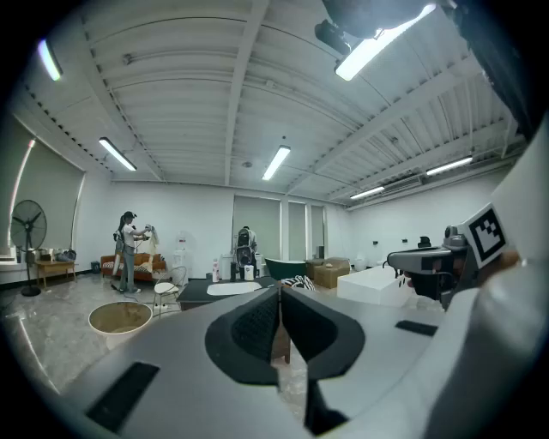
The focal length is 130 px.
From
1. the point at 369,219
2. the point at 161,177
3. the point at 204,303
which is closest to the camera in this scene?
the point at 204,303

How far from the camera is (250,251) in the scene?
8.657 ft

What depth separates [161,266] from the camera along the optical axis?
97.30 inches

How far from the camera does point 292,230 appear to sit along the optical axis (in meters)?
4.282

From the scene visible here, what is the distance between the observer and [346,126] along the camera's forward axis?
160.9cm

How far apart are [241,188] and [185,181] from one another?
1.603 meters

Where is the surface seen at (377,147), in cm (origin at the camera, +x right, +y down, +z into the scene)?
(196.5, -139.6, 192.7)

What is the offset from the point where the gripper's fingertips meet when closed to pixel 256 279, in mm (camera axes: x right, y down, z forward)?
(-203, 536, 1085)

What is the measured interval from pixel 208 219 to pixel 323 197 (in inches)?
154.32

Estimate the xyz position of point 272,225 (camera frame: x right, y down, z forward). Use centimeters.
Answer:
(-11.6, 16.2, 408.5)

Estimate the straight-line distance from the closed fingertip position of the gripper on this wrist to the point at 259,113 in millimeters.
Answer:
2080

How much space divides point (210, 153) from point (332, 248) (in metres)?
4.884

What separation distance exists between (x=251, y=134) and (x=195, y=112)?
92.9cm

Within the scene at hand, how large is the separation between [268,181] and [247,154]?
1.312 meters

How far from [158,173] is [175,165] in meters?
0.533

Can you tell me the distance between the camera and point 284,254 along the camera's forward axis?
13.131ft

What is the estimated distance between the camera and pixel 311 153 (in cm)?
240.5

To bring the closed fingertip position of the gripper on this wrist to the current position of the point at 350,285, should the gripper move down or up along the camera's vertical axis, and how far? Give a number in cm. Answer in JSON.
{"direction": "down", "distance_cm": 86.0}

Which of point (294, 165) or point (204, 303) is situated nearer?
point (204, 303)

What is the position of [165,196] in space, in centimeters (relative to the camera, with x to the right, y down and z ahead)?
(-304.8, -64.0, 289.8)

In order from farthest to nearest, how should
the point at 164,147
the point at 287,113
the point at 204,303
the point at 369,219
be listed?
the point at 369,219 → the point at 164,147 → the point at 287,113 → the point at 204,303

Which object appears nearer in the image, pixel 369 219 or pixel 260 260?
pixel 260 260

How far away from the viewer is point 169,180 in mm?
2858

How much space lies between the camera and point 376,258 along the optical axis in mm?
4019

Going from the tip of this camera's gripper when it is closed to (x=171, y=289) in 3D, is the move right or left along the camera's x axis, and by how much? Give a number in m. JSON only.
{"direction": "left", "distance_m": 1.333}

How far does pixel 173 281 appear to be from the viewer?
2410 millimetres

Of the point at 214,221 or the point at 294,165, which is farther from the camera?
the point at 214,221
